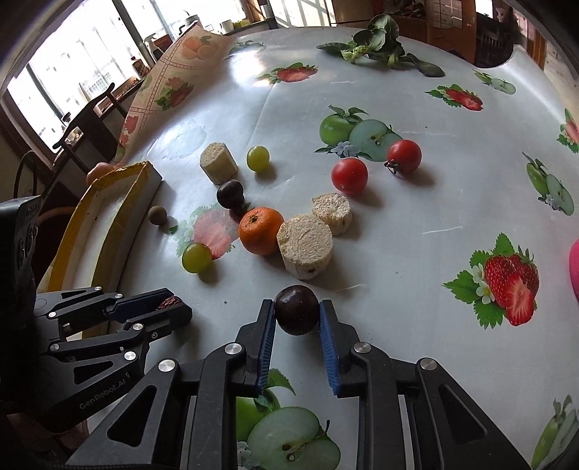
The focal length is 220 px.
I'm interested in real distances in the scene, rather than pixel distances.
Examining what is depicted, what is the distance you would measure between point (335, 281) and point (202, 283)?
0.350ft

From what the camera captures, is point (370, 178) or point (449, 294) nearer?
point (449, 294)

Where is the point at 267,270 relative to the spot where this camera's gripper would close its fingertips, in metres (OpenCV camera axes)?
(-0.022, -0.020, 0.033)

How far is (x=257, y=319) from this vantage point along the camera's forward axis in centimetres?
9.7

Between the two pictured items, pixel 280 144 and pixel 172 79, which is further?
pixel 172 79

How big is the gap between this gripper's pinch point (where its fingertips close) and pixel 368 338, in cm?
4.7

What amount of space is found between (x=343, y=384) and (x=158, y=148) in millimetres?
411

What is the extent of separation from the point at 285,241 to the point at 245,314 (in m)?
0.06

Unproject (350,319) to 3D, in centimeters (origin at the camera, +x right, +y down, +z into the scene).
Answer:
(3.4, 4.4, 13.0)

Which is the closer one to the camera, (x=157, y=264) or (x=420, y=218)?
(x=420, y=218)

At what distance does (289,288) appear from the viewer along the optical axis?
0.12 metres

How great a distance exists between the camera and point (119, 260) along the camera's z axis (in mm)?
193

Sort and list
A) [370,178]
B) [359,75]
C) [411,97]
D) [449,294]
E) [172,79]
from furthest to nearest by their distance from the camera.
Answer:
[172,79] > [359,75] > [411,97] > [370,178] > [449,294]

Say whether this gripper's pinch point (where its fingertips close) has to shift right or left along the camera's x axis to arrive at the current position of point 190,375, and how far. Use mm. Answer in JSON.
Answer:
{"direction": "left", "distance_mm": 38}

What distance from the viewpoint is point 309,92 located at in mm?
240

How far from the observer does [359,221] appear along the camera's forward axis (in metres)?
0.16

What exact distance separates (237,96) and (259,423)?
38.7 cm

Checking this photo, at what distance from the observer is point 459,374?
9.1 centimetres

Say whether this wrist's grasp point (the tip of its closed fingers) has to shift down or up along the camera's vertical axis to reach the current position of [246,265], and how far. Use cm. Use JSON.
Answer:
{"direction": "up", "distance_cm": 2.4}

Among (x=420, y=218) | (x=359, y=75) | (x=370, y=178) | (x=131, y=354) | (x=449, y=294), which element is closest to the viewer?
(x=131, y=354)

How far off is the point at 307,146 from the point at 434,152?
0.430 ft

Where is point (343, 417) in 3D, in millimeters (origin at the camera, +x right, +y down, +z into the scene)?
(28, 98, 100)

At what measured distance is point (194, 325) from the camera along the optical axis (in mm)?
153

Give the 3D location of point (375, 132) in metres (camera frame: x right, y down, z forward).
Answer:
(0.083, -0.121, 0.197)

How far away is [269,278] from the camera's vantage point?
6.27 inches

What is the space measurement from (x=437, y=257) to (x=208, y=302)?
0.17m

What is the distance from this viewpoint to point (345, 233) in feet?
0.53
